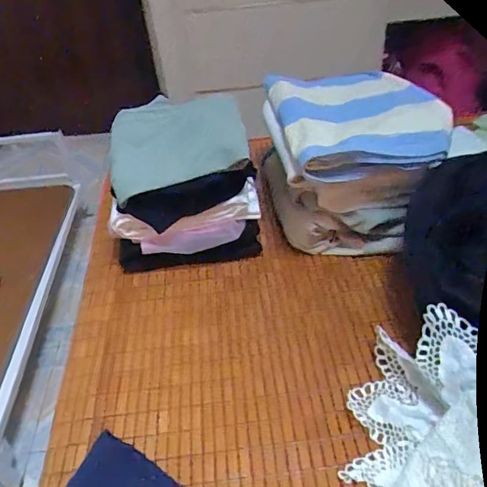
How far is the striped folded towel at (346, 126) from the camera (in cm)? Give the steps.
Edges: (268, 131), (453, 121)
Real span ≈ 32.4 cm
Apparent span = √((453 - 268)² + (131 - 121)²) = 185 px
Focal length ≈ 460 px
Distance = focal length × real span / apparent span = 460 × 32.4 / 185 = 80.6 cm
